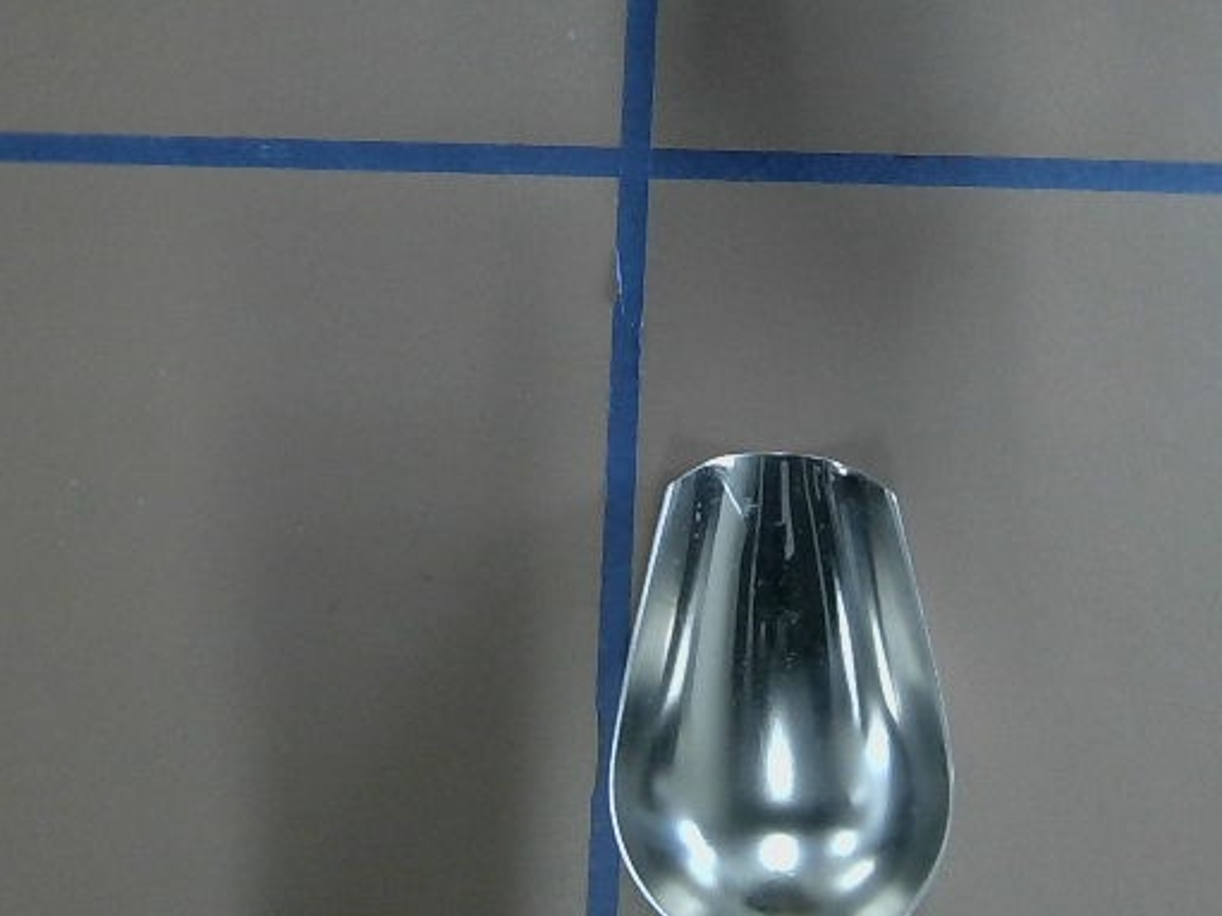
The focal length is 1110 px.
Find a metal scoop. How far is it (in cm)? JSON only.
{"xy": [783, 716], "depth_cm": 33.8}
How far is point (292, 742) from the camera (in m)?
0.361
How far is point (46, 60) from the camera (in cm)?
37.3
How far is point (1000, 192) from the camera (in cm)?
36.1
